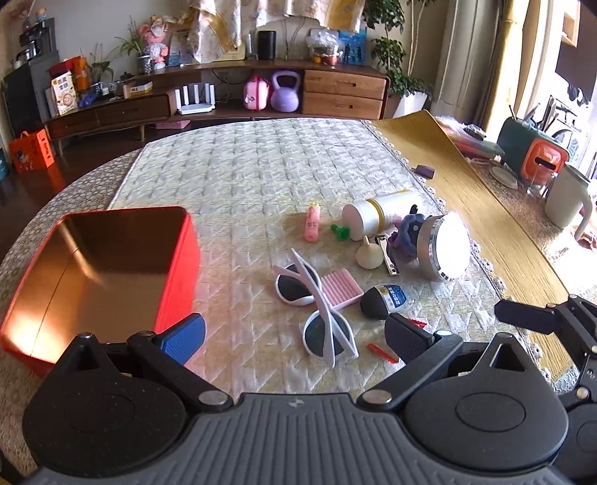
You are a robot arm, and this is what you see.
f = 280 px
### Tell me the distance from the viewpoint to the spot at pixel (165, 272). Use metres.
About 0.275 metres

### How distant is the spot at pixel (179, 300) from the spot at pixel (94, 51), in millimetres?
About 2365 millimetres

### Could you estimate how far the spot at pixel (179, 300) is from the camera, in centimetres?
About 21.8 centimetres

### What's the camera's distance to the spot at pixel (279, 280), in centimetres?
About 27.5 centimetres

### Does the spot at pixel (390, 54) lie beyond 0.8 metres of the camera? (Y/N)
Y

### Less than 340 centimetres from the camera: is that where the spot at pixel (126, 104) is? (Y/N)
Y

